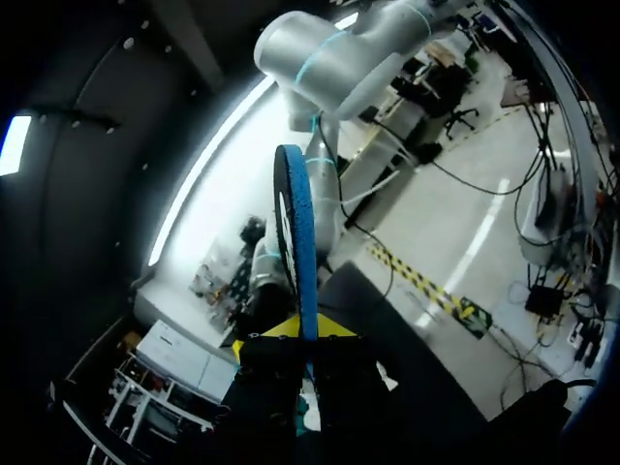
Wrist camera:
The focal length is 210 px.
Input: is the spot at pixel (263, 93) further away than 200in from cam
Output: No
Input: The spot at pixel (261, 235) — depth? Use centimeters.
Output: 271.0cm
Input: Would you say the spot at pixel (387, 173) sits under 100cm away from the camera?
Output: No
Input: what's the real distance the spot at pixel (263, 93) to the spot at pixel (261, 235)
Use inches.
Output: 88.9in
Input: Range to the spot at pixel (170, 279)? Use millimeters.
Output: 3218mm
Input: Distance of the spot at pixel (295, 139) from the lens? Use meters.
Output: 2.821m
